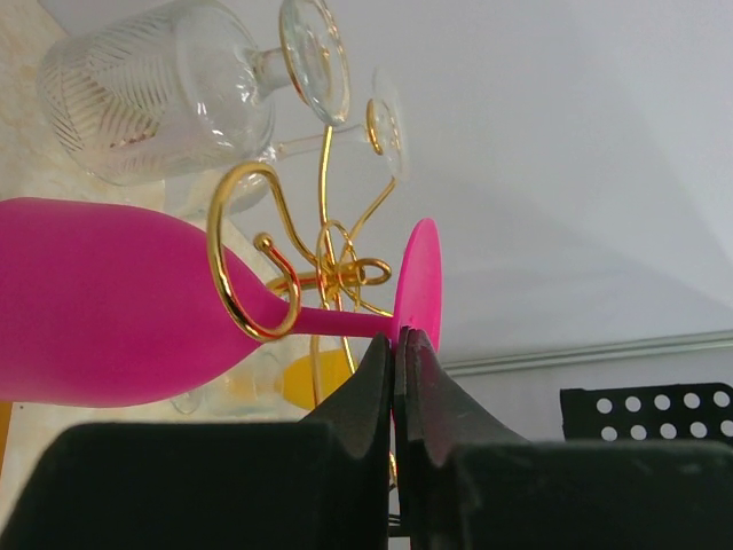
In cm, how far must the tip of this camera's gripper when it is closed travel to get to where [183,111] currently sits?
13.5

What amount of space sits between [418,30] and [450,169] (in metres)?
0.202

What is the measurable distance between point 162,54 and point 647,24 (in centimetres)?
49.8

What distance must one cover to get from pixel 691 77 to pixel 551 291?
1.498ft

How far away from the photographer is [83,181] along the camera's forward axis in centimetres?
51.9

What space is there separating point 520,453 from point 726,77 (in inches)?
26.68

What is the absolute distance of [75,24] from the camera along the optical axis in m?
0.520

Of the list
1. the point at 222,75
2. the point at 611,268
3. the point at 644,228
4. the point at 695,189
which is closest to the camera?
the point at 222,75

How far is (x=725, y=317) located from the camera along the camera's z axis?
952 mm

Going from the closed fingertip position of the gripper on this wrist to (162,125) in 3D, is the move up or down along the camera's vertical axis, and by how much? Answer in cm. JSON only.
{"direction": "up", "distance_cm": 8.2}

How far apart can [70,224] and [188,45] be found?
0.312 feet

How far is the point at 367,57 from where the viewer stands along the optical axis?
1.766 ft

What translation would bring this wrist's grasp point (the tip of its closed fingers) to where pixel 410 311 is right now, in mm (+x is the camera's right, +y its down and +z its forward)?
(3, -8, 2)

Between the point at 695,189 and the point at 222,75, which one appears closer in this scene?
the point at 222,75

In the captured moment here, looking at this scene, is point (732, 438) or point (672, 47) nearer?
point (672, 47)

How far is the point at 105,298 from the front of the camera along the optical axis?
0.133 metres

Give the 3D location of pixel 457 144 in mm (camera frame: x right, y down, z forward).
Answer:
(118, -168, 632)

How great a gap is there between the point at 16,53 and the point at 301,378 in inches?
17.88

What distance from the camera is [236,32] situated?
20.9 cm

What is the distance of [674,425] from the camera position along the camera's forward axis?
27.97 inches

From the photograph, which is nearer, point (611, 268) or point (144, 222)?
point (144, 222)

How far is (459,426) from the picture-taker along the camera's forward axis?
7.7cm

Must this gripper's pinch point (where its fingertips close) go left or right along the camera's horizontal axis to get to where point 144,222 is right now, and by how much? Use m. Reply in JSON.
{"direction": "left", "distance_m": 0.075}

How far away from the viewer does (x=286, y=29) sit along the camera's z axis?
19.4 centimetres

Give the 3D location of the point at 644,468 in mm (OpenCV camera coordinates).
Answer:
(18, 13, 31)

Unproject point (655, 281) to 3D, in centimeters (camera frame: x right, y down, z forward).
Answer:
(52.7, 1.2, 86.1)

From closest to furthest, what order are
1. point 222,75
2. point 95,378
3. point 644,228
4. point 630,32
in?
point 95,378
point 222,75
point 630,32
point 644,228
